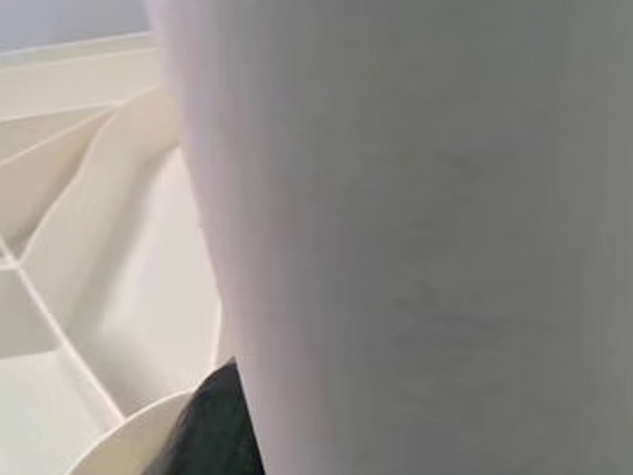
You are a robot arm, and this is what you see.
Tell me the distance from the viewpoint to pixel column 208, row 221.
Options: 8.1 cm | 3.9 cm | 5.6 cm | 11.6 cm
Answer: 5.6 cm
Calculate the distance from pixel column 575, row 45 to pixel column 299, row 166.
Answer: 2.1 cm
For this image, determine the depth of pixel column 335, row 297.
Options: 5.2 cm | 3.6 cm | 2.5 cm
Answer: 5.2 cm
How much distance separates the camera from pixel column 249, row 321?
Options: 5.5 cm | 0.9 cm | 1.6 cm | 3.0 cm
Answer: 5.5 cm
